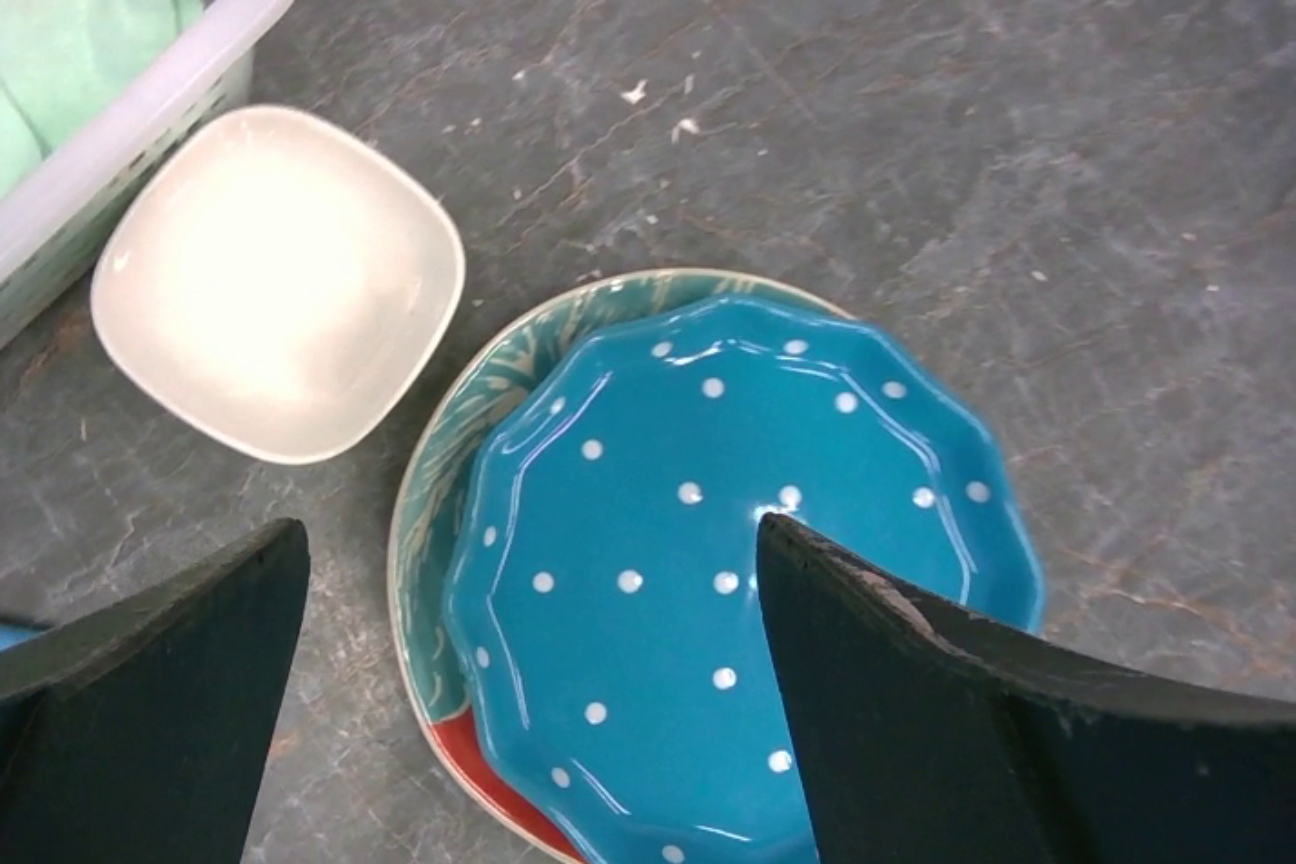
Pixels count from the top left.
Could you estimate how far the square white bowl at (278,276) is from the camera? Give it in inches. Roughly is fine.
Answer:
11
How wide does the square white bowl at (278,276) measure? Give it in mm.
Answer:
101
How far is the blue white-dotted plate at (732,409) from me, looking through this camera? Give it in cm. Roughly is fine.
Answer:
28
